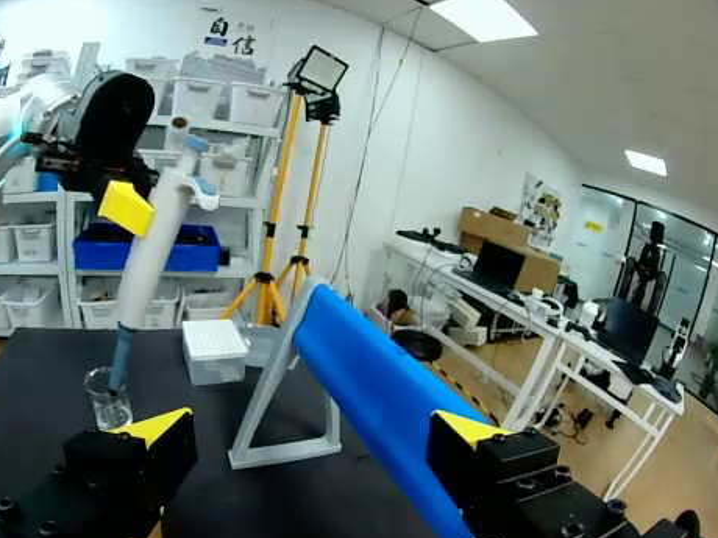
Along the viewing direction, how far away is point (584, 189)?
a: 334 centimeters
b: 477 centimeters
-> b
Along the viewing direction, how far away is the tip box at pixel (217, 350)?
a: 85 centimeters
b: 51 centimeters
-> b
Along the viewing direction, how far away is point (504, 412)?
a: 776 centimeters
b: 193 centimeters
c: 96 centimeters
d: 387 centimeters
-> b
Along the viewing direction, how far away is point (554, 159)?
a: 406 centimeters
b: 255 centimeters
-> a
Along the viewing direction, how far away is point (169, 205)?
a: 18 centimeters
b: 39 centimeters
-> a
